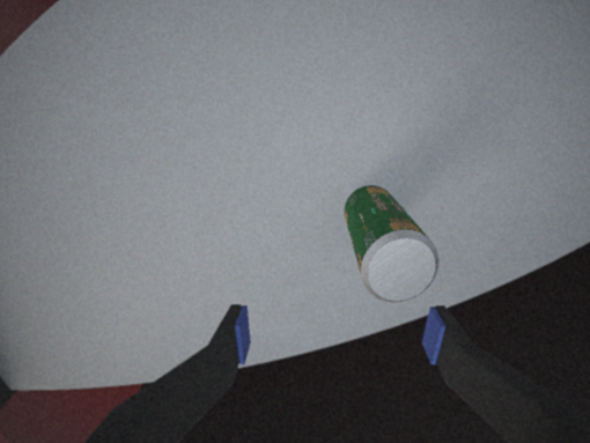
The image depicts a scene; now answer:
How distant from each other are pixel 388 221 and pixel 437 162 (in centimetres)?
13.7

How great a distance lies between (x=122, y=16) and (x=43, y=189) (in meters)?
0.235

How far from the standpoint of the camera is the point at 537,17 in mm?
242

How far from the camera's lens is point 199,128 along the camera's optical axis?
0.309 meters

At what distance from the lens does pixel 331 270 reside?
35.1 centimetres

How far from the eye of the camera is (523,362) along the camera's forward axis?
0.557 meters

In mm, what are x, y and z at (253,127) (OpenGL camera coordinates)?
(-40, 90, -306)

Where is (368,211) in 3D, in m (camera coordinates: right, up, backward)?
(0.056, 0.008, -0.248)

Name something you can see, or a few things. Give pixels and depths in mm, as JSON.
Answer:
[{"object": "can", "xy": [389, 245], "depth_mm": 195}]

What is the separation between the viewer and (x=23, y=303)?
40.8cm

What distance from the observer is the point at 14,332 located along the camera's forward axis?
0.437m

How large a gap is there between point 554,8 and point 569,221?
0.265m

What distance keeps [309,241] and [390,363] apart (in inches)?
22.70

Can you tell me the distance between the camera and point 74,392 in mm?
1596

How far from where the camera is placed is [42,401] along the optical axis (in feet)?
5.624
